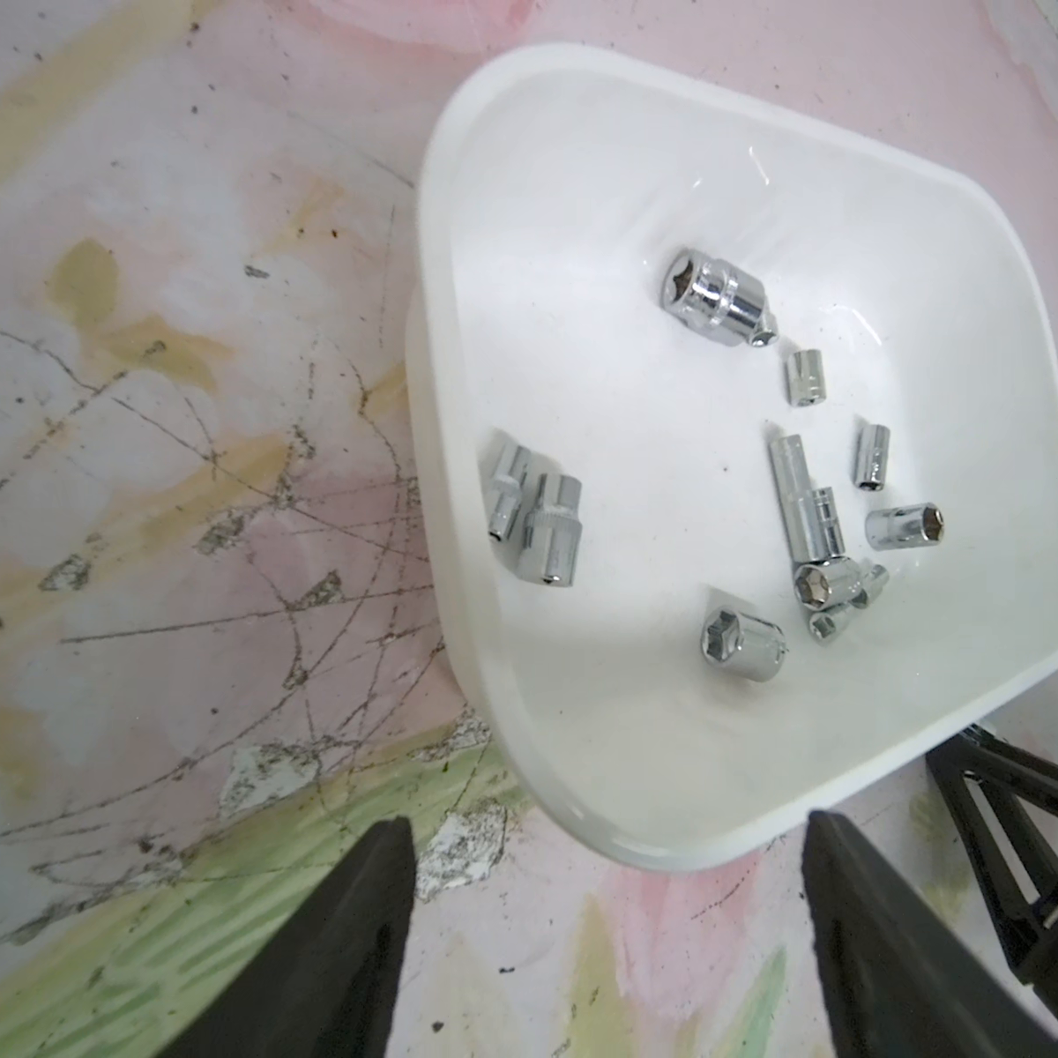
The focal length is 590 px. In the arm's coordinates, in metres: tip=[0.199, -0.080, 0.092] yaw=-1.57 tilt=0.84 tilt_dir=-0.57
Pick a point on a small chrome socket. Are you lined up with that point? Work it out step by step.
Small chrome socket: at (746, 648)
Where the gripper would land if lowered vertically: (579, 836)
Gap right in the image ≈ 0.091 m
Gap up in the image ≈ 0.030 m
Image right, in the arm's axes = (cos(yaw), sin(yaw)) = (cos(-1.57), sin(-1.57)) = (0.001, -1.000)
Image up, in the arm's axes = (-sin(yaw), cos(yaw)) = (1.000, 0.001)
Move = gap right × image right + gap up × image up = 0.091 × (0.001, -1.000) + 0.030 × (1.000, 0.001) = (0.030, -0.091) m
Target = tip + move = (0.199, -0.080) + (0.030, -0.091) = (0.229, -0.171) m
Distance to move = √(0.030² + (-0.091)²) = 0.096 m
Lined up (within 0.02 m)? 0.096 ≥ 0.02, so no
